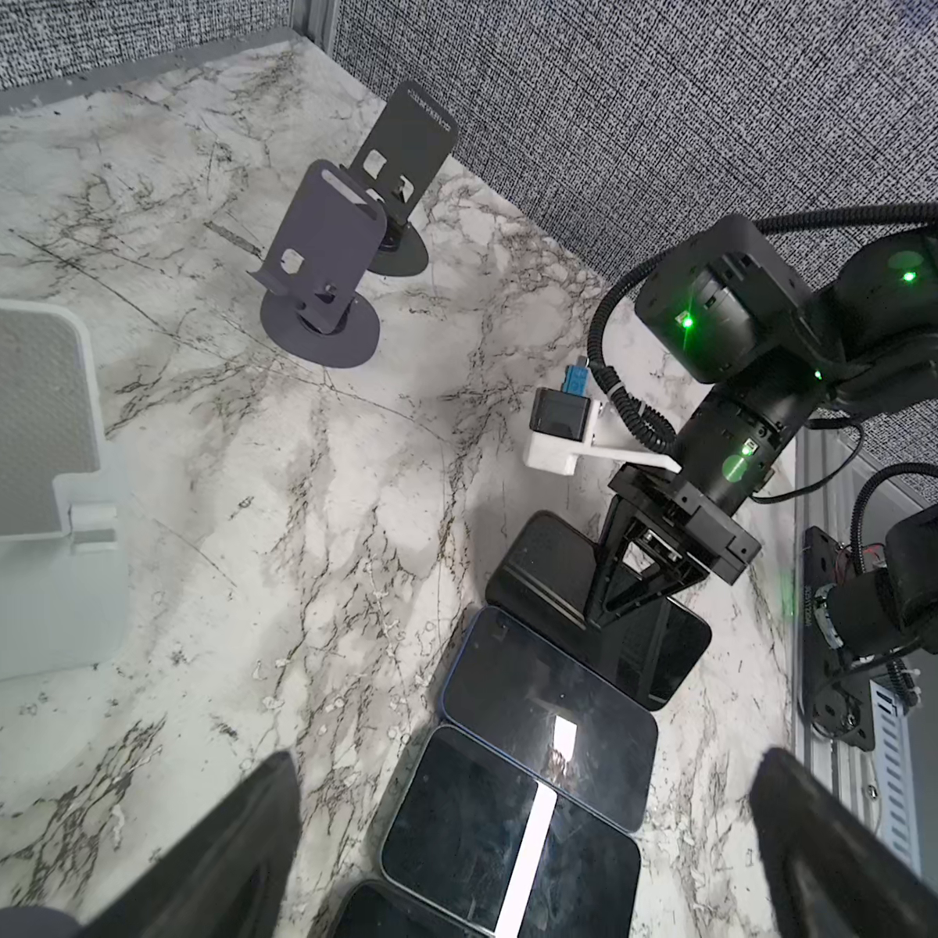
Straight-line distance, gripper fingertips to the black stand at column 413, row 134?
A. 43.5 cm
B. 228.8 cm
C. 75.6 cm
D. 131.5 cm
A
